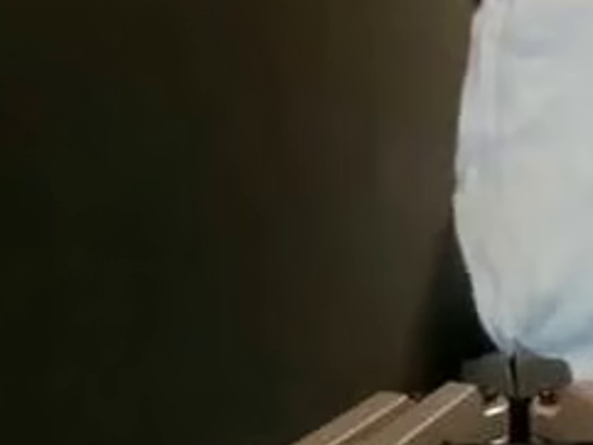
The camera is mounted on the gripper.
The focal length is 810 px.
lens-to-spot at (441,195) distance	13.1 in
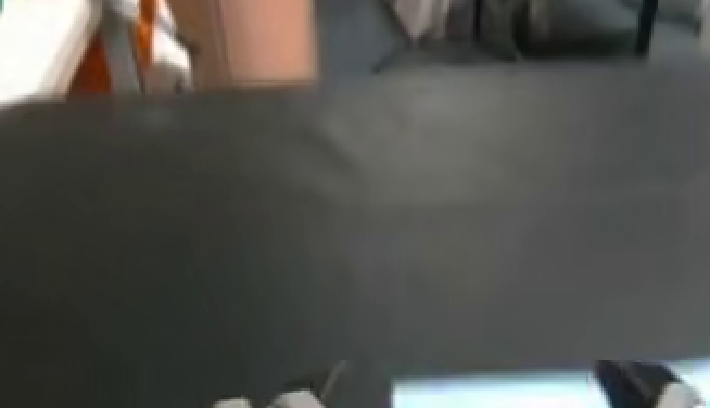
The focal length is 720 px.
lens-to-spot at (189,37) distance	74.8 in
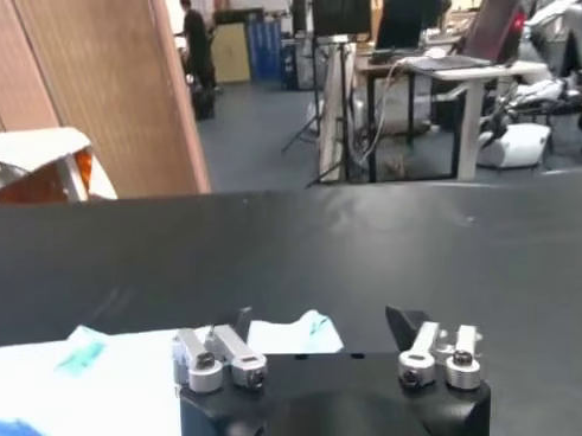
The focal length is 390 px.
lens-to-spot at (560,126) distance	120.4 in
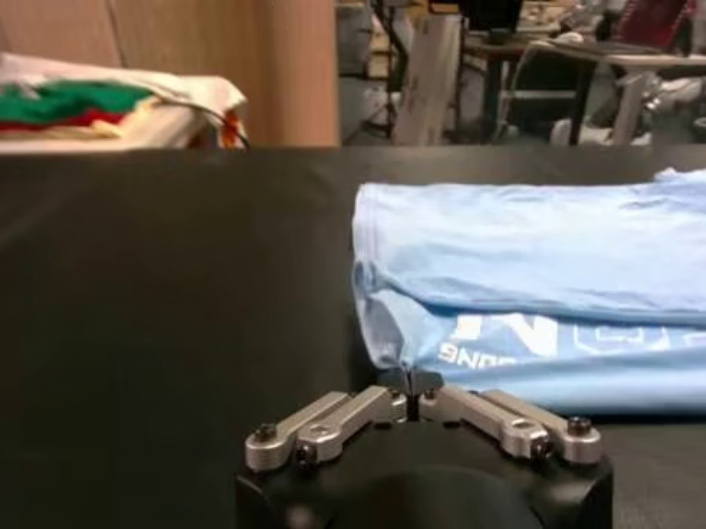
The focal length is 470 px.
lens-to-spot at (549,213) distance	15.7 in
